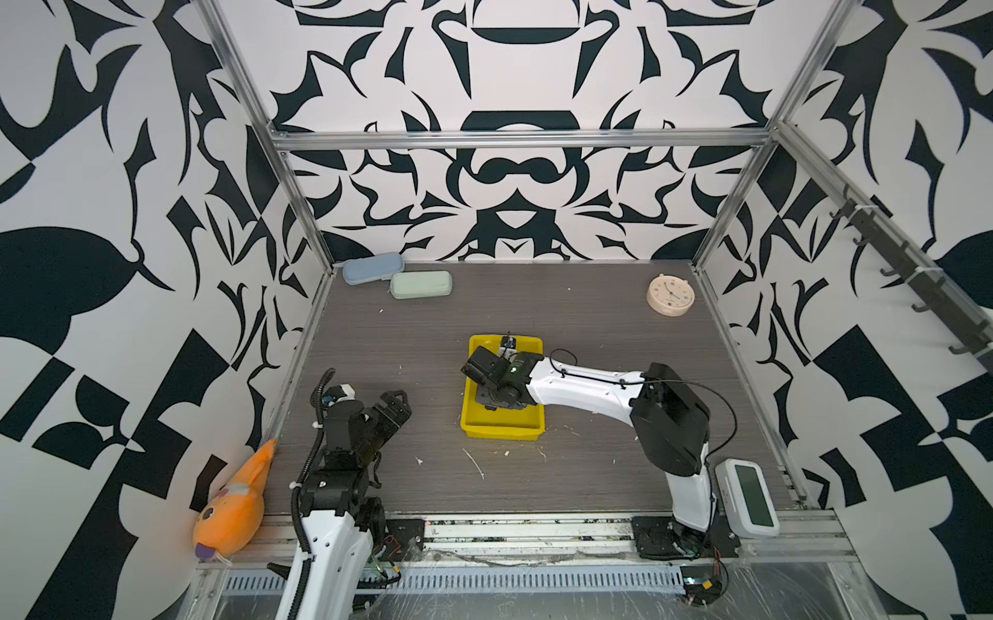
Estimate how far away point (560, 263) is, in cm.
127.7
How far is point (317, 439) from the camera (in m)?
0.613
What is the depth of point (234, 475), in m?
0.809
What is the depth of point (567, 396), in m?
0.592
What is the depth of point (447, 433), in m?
0.891
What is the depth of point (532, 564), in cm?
73.0
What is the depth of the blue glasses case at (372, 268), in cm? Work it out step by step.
Endpoints: (341, 274), (403, 261)
True size ≈ 18.4 cm
Size in the image = √((403 − 341)² + (274 − 261)²) = 63 px
Focal length ≈ 390 px
Distance = focal length × true size ÷ size in the image = 390 × 18.4 ÷ 63 = 113.9 cm
